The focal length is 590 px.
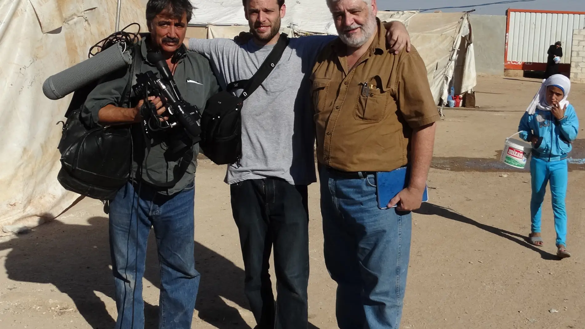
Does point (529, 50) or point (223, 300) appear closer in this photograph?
point (223, 300)

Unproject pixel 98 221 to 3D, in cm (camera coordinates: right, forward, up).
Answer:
(-192, 579, -56)

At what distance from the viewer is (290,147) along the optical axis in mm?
3080

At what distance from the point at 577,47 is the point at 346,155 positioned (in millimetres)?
25894

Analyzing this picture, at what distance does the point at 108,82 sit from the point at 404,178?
153cm

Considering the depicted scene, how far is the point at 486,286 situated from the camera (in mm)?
4445

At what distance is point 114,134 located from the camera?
2924 millimetres

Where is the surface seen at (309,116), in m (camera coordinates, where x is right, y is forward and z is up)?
(0.09, 3.11, 0.26)

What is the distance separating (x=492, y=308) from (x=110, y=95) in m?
2.92

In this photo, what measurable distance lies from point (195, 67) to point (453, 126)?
1038cm

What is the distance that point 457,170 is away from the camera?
8.44m

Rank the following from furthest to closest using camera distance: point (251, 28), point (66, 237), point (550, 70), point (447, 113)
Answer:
point (550, 70)
point (447, 113)
point (66, 237)
point (251, 28)

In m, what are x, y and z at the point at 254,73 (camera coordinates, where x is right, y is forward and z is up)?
(-0.20, 3.09, 0.48)

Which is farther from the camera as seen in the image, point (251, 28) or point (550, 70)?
point (550, 70)

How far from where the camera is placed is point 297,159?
3.12 metres

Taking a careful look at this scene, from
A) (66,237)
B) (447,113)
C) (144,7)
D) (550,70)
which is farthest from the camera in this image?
(550,70)

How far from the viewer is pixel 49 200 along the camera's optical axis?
591 centimetres

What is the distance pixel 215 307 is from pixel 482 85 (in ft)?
69.6

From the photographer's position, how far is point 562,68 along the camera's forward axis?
26469 mm

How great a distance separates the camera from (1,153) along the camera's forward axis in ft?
18.4

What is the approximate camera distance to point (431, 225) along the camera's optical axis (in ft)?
19.4

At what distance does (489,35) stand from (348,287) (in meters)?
27.2

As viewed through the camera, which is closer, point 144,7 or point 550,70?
point 144,7
